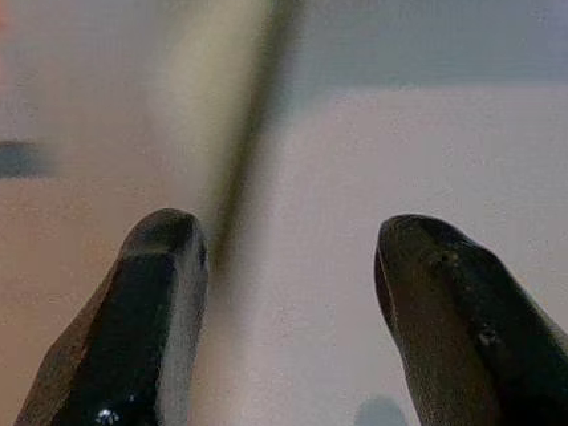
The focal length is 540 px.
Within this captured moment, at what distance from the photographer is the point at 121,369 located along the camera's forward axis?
6.0 cm

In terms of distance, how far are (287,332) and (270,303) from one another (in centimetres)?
1.7

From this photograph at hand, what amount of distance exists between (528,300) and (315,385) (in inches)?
5.12

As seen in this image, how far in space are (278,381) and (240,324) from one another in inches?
1.21

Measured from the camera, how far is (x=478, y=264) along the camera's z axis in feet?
0.250

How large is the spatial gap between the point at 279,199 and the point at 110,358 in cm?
22.0

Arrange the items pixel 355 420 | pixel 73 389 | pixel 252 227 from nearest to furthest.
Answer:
pixel 73 389, pixel 355 420, pixel 252 227

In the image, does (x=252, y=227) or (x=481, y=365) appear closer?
(x=481, y=365)

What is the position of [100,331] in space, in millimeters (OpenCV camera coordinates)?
(-22, 14, 65)

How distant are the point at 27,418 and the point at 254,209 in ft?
0.717

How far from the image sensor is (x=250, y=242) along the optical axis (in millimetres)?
255

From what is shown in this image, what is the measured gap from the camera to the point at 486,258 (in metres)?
0.078

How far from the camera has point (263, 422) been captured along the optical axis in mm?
181

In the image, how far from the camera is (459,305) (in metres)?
0.070

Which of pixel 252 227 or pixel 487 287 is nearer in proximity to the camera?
pixel 487 287

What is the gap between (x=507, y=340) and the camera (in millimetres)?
65

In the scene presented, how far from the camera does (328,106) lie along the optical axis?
358 millimetres

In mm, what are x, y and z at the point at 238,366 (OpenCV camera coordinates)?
(-17, 56, 199)

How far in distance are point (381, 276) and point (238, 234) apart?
0.160 metres

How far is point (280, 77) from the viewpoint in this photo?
1.306 feet

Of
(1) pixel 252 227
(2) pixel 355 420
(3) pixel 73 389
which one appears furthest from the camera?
(1) pixel 252 227

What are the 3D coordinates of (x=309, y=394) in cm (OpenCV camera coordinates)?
(0.9, 6.2, 18.8)

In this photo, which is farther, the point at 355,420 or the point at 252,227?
the point at 252,227
